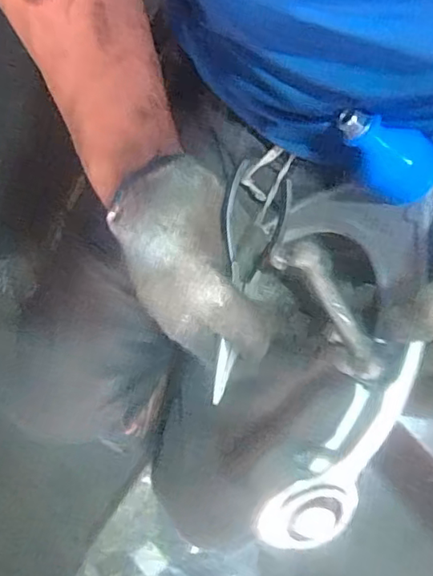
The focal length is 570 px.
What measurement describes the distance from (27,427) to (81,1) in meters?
0.876

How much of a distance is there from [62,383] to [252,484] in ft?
2.168

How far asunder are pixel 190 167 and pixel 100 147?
57mm

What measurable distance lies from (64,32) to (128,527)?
81.0 centimetres

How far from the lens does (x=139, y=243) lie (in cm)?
32.4

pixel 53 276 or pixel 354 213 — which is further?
pixel 53 276

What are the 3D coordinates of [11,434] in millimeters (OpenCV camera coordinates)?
(-373, 262, 1046)

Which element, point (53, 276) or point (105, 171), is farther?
point (53, 276)

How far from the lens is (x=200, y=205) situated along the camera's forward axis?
1.087ft

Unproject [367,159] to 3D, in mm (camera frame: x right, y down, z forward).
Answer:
(104, -90, 384)

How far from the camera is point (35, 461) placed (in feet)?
3.391

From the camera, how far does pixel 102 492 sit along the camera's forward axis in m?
1.039

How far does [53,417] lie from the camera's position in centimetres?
105.2

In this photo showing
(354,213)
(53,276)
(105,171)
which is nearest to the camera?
(105,171)

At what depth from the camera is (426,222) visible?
375 millimetres

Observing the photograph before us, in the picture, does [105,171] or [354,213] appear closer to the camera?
[105,171]

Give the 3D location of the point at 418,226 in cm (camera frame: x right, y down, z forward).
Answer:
(13.6, -4.3, 37.9)

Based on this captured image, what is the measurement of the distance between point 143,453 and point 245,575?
27.1 centimetres

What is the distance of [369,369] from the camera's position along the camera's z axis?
0.313 m

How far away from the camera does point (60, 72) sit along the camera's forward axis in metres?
0.340

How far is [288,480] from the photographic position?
1.573ft

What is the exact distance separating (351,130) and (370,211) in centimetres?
7.0

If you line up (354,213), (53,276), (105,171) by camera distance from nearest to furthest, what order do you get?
(105,171)
(354,213)
(53,276)
